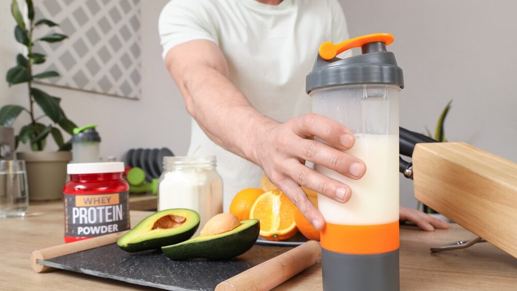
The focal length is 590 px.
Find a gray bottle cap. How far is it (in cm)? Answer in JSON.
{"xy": [356, 69], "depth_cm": 57.4}
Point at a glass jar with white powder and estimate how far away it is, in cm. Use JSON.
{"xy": [191, 185], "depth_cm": 90.2}
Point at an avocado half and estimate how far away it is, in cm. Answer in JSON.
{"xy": [217, 244], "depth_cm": 71.7}
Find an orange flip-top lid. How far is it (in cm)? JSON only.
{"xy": [351, 44], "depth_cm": 60.4}
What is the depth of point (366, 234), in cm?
59.3
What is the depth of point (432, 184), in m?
0.767
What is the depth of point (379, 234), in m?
0.595
